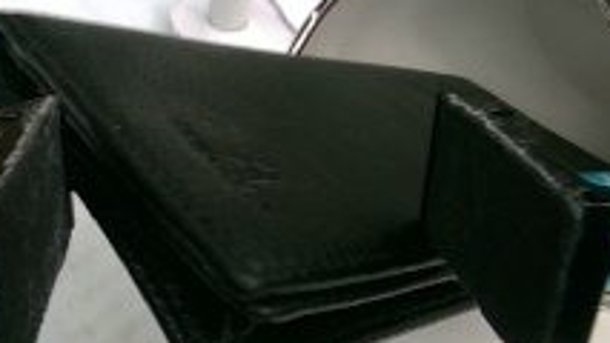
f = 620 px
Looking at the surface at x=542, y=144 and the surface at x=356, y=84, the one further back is the surface at x=356, y=84.
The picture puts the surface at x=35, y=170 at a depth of 88 mm.
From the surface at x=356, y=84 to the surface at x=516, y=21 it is 73 mm.
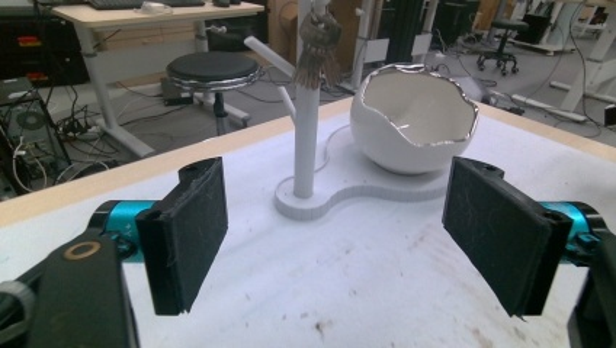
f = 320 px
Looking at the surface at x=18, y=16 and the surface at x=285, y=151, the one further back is the surface at x=18, y=16.
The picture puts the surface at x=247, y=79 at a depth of 1063 mm.
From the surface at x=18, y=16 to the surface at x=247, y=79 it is 1759 mm.
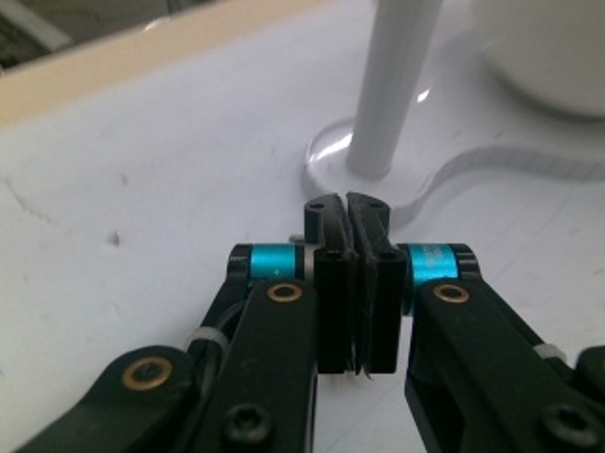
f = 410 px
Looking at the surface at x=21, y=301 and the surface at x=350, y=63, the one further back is the surface at x=350, y=63.
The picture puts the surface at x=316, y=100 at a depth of 226 mm.
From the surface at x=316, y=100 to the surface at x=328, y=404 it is 157 mm.
